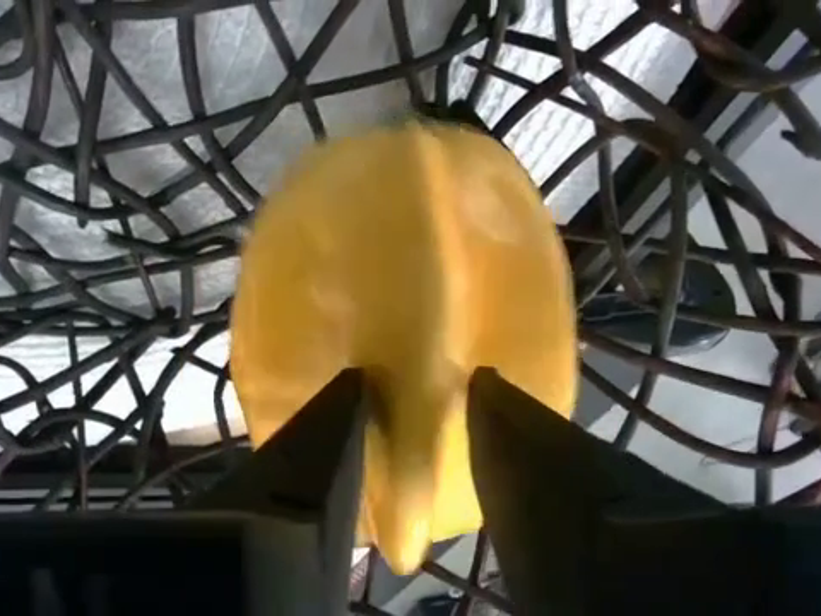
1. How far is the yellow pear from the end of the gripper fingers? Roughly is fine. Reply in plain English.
27 mm from the fingertips.
